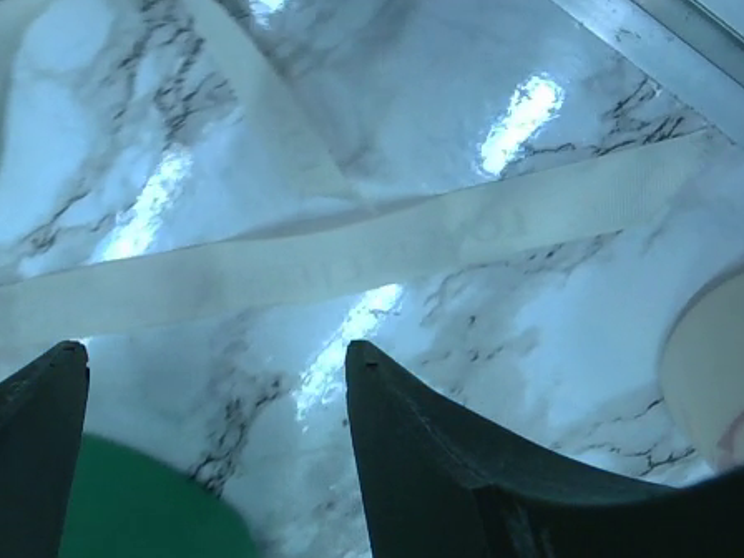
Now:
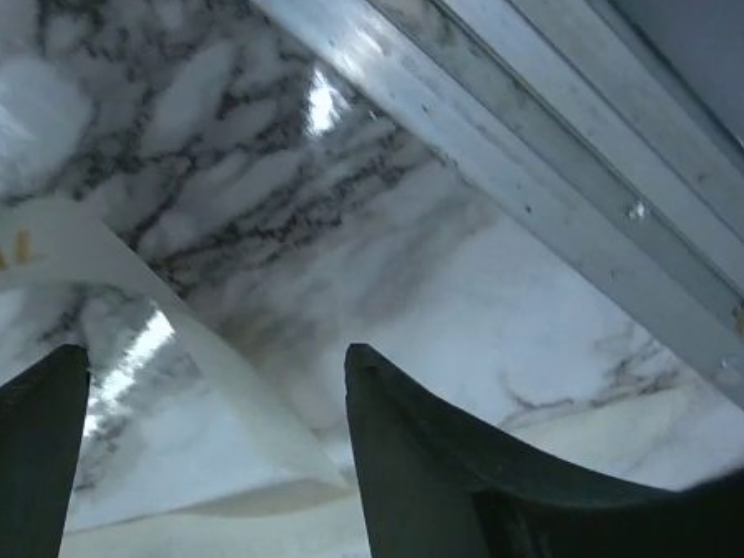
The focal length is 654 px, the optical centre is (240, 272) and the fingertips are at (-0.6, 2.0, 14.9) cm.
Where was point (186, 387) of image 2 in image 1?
[227, 113]
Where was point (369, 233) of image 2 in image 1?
out of view
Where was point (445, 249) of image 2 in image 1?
out of view
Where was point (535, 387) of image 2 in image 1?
[533, 129]
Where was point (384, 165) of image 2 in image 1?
out of view
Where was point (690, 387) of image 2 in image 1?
[699, 136]
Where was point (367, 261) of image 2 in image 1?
out of view
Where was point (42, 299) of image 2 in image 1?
[122, 28]
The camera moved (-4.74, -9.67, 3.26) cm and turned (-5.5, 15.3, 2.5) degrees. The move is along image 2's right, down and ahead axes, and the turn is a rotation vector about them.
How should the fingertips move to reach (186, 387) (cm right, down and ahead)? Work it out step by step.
In image 1: (227, 113)
Lens distortion: small
Without the rotation = (227, 113) rotated by (5.5, -15.3, -2.5) degrees = (35, 40)
Parallax in y = 40 − 387 = -347 px
Pixels from centre = 40 − 272 = -232 px
Depth = (focal length × move down − pixels from centre × move ahead) ÷ parallax = (654 × (-9.67) − (-232) × 3.26) ÷ (-347) = (-6324.18 − (-756.32)) ÷ (-347) = -5567.86 ÷ (-347) = 16.0 cm
Right of the camera = (x − centre x) × depth ÷ focal length = (186 − 240) × 16.0 ÷ 654 = -1.3 cm
Down from the camera = (y − centre y) × depth ÷ focal length = (387 − 272) × 16.0 ÷ 654 = 2.8 cm
Offset = (right, down, depth) − fingertips = (-1.3, 2.8, 16.0) − (-0.6, 2.0, 14.9) = (-0.7, 0.8, 1.1) cm
Is that point where the fingertips would close? maybe
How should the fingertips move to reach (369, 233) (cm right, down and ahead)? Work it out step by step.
In image 1: out of view, so can't triangulate
Estimated depth ≈ 14.5 cm
Right of the camera = (x − centre x) × depth ÷ focal length = (369 − 240) × 14.5 ÷ 654 = 2.9 cm
Down from the camera = (y − centre y) × depth ÷ focal length = (233 − 272) × 14.5 ÷ 654 = -0.9 cm
Offset = (right, down, depth) − fingertips = (2.9, -0.9, 14.5) − (-0.6, 2.0, 14.9) = (3.5, -2.9, -0.4) cm
Is that point where the fingertips would close? no
